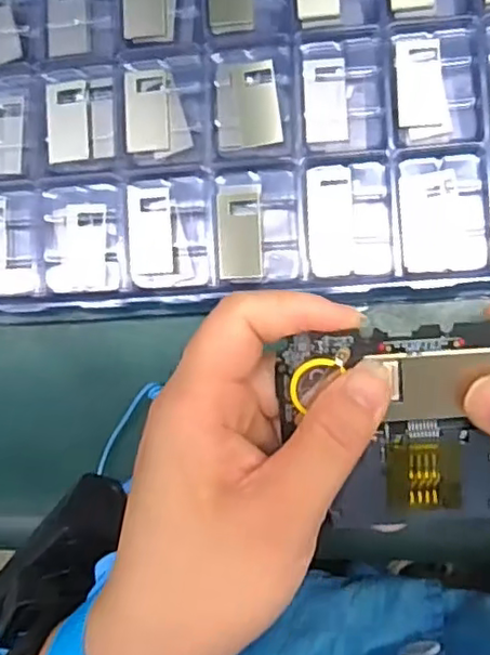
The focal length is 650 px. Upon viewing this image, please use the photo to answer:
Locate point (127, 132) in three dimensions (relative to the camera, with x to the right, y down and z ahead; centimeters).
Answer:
(-6.1, -10.3, 34.8)

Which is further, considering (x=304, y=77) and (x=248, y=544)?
(x=304, y=77)

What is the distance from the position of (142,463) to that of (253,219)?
0.548 feet

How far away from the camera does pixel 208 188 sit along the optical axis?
334mm

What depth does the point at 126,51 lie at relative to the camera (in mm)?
351

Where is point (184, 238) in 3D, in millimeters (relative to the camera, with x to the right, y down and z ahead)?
(-31, -47, 348)

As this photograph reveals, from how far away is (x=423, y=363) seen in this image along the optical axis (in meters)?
0.212

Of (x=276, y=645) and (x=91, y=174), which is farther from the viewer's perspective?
(x=91, y=174)

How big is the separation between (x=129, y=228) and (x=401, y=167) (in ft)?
0.471

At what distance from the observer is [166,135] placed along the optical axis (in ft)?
1.136

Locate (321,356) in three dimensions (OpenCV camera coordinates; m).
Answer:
(0.025, 0.009, 0.213)

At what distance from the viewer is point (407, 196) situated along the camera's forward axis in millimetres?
314

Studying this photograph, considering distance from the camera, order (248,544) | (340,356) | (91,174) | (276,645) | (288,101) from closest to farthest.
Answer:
(248,544), (340,356), (276,645), (288,101), (91,174)

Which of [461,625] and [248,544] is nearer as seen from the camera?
[248,544]

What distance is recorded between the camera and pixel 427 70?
0.313m

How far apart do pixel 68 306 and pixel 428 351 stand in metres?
0.207

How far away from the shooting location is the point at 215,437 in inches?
7.78

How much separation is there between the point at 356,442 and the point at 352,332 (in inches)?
1.38

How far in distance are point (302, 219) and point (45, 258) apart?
139 mm

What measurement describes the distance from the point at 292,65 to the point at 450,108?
8.4cm

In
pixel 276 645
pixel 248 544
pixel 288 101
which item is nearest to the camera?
pixel 248 544

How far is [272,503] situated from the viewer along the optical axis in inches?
7.43

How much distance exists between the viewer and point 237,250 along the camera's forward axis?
33.7 centimetres
